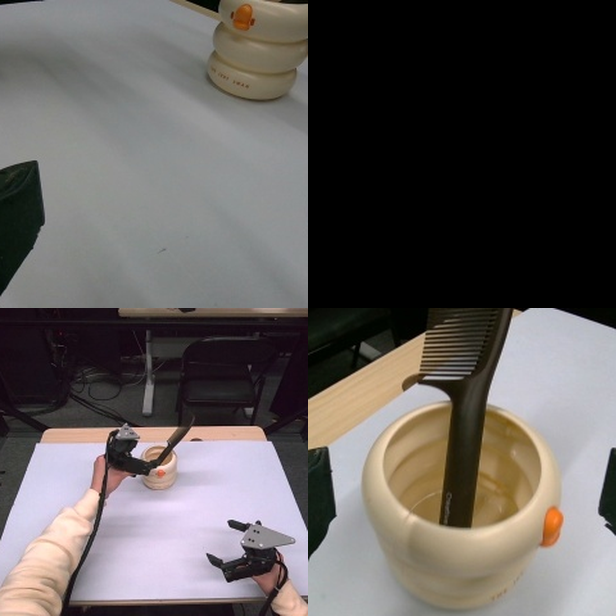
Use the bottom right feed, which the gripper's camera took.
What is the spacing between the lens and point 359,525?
0.23 meters

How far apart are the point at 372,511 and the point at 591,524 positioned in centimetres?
17.7

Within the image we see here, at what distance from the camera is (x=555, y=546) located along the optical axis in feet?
0.74

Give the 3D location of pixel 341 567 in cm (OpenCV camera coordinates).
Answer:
(-8.6, 7.5, 21.0)

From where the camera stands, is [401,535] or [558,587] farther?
[558,587]

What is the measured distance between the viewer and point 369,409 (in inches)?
13.33

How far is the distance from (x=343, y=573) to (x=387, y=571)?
3.1 cm

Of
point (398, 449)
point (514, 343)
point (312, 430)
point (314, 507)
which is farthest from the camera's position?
point (514, 343)

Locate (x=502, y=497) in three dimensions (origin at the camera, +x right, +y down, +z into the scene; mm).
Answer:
(31, 28, 235)

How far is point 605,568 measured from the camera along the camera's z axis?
0.22 meters

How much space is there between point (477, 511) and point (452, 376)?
0.396ft

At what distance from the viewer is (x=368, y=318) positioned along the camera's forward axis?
89.4 cm

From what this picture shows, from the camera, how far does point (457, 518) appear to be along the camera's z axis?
0.519ft

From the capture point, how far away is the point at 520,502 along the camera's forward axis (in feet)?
0.66

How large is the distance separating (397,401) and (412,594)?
0.637 feet

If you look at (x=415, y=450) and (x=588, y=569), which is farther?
(x=588, y=569)

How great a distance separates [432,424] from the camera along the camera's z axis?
183mm

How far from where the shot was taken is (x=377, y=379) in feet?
1.21

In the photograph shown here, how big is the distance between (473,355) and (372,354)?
4.641ft

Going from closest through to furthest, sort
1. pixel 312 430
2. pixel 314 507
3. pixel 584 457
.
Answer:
pixel 314 507
pixel 584 457
pixel 312 430

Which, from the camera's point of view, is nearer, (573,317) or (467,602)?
(467,602)

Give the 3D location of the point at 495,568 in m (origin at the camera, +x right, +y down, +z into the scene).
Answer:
(0.014, 0.047, 0.134)

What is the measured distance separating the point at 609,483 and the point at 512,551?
52mm
